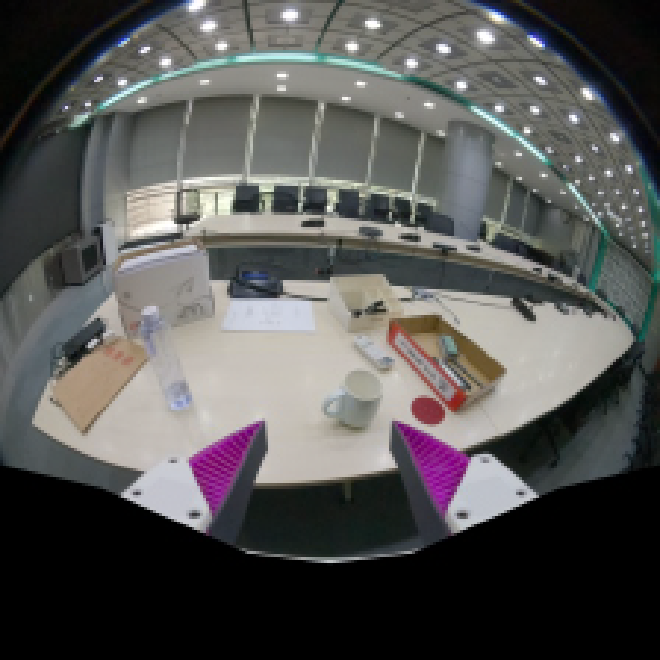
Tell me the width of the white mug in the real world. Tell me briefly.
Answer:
The white mug: about 0.106 m.
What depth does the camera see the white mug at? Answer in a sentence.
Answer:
It's about 0.466 m away.
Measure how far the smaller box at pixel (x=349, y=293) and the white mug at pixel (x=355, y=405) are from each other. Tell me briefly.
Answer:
0.477 m or so.
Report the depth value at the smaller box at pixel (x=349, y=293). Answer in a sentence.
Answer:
That's 0.864 m.
